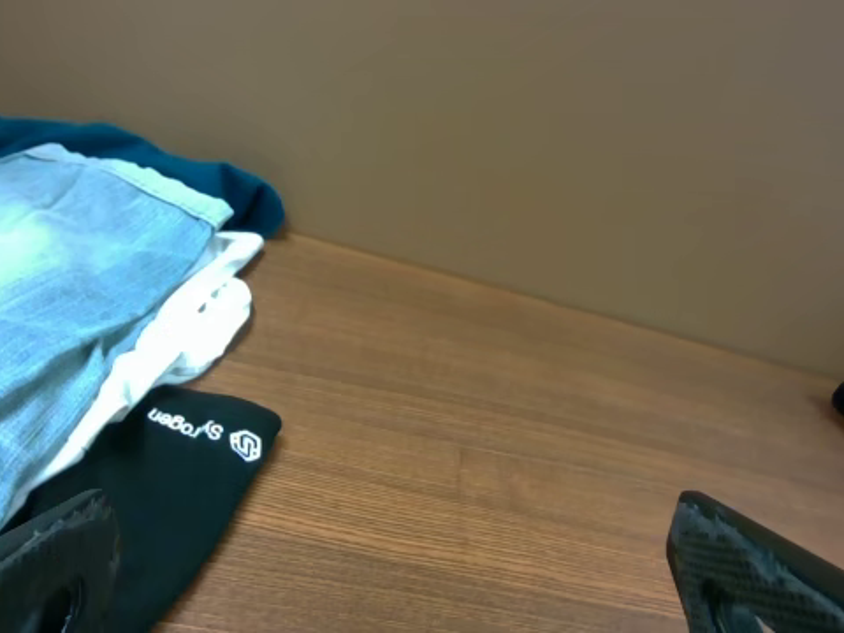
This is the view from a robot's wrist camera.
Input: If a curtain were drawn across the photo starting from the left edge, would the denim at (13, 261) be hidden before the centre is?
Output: yes
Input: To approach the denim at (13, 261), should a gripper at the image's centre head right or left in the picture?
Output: left
